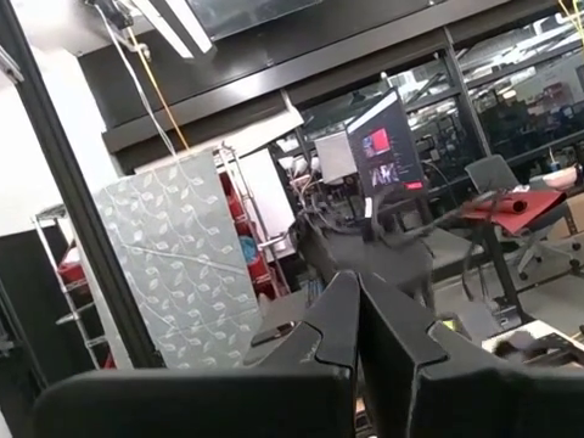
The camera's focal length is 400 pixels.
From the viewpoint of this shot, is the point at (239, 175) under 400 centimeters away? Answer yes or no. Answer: yes
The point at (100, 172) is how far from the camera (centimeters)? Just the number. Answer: 337.0
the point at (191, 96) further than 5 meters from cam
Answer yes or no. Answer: no
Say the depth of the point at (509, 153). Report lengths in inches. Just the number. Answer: 134.1
